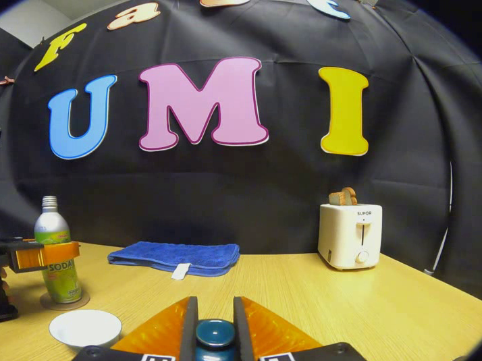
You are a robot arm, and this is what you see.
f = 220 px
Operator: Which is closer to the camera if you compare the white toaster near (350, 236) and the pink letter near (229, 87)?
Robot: Closer: the white toaster
